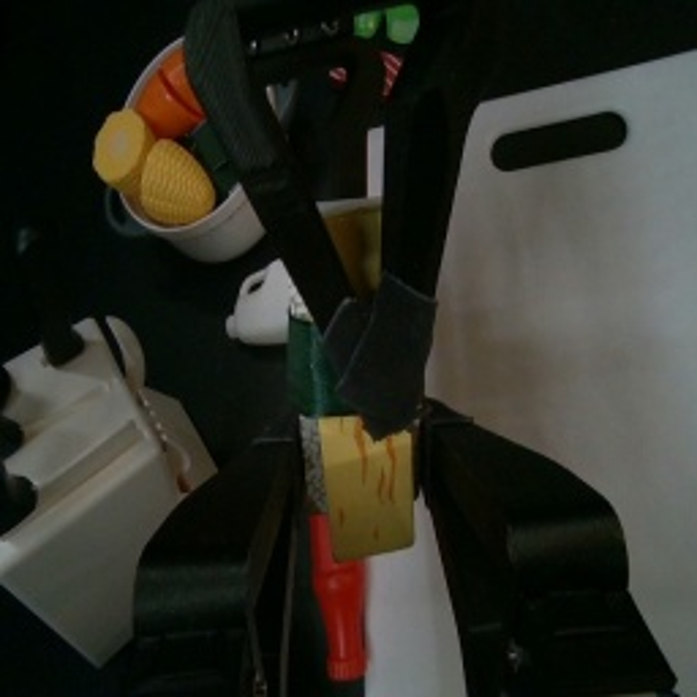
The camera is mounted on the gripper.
(1) Is the surface at (153,613) less than 3.9 inches away from where the picture was taken?
A) No
B) Yes
Solution: B
(2) At what distance from the camera does the surface at (153,608) appear?
A) 0.4 inches
B) 2.7 inches
C) 1.4 inches
D) 0.7 inches
Solution: B
(3) dist the surface at (153,613) to the surface at (540,562)?
A) 1.6 inches
B) 2.5 inches
Solution: B
(4) From the viewpoint of this shot, is the surface at (167,600) under 2 inches away?
A) No
B) Yes
Solution: A
(5) What's the distance to the surface at (540,562) from the camera position?
A) 1.3 inches
B) 2.8 inches
C) 0.3 inches
D) 0.6 inches
Solution: B
(6) Depth of the surface at (213,630) from the viewer?
A) 2.7 inches
B) 0.6 inches
C) 1.3 inches
Solution: A
(7) The surface at (594,594) is how far from the surface at (205,641)?
A) 2.6 inches
B) 5.1 inches
Solution: A
